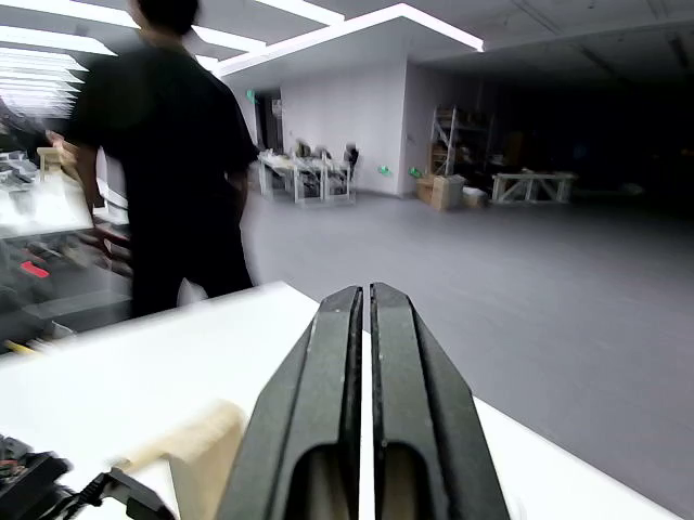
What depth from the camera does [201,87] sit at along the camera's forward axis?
0.96m

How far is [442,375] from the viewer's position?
0.06m

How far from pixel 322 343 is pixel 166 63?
116.4cm

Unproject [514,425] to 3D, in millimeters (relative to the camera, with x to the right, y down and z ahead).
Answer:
(216, 204, 456)

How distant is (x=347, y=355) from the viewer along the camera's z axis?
67 millimetres

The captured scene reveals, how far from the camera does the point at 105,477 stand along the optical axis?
0.794 ft

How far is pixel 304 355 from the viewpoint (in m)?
0.07

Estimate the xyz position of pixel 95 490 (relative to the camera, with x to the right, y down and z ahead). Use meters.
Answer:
(-0.192, 0.156, 0.239)

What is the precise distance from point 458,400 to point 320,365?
2.6cm

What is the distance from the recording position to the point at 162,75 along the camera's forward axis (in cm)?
90.8

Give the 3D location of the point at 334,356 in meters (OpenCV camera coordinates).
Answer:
(-0.005, 0.016, 0.066)

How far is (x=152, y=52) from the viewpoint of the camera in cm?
89.8

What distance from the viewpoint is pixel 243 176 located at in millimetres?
1097

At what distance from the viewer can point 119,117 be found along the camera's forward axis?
0.90 meters
